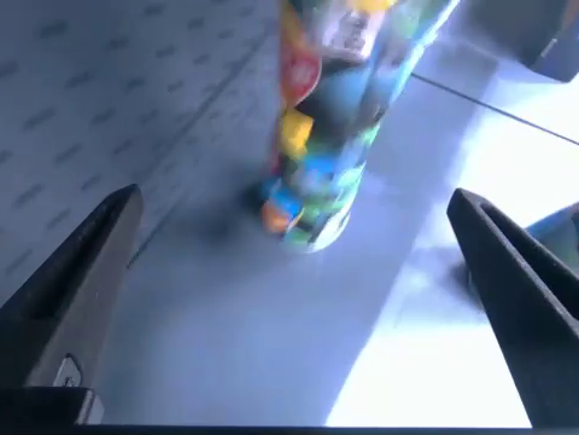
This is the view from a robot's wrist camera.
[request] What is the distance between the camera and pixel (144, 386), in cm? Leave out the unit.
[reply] 23.3
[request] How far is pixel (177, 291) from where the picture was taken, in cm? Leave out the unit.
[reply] 25.8
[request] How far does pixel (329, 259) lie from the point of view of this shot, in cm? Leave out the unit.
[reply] 27.4
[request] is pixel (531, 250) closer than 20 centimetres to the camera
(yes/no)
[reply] Yes.
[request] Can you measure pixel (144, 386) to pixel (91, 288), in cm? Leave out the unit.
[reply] 18.0
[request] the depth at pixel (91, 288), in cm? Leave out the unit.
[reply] 8.3
